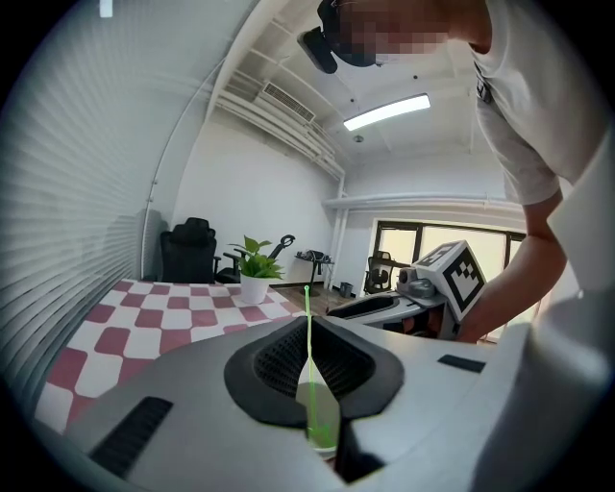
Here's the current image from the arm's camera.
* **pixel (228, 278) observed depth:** 1250 millimetres
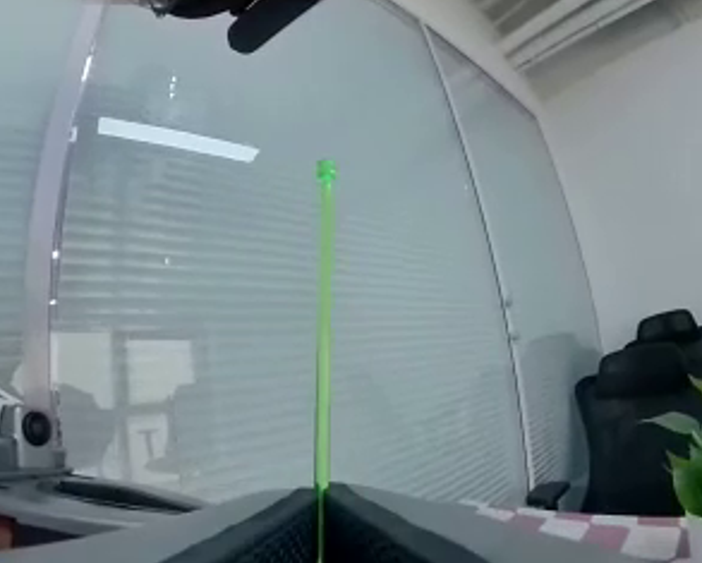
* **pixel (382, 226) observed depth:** 827 millimetres
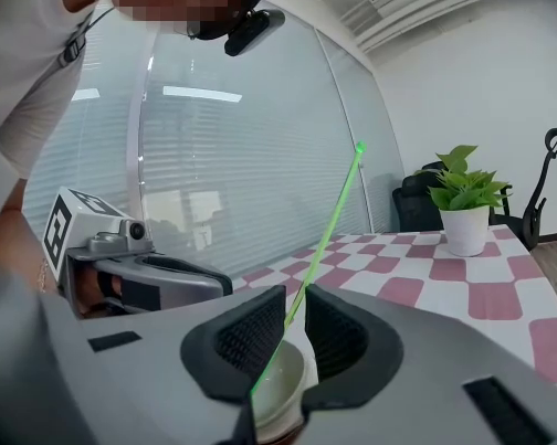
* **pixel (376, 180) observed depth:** 1086 millimetres
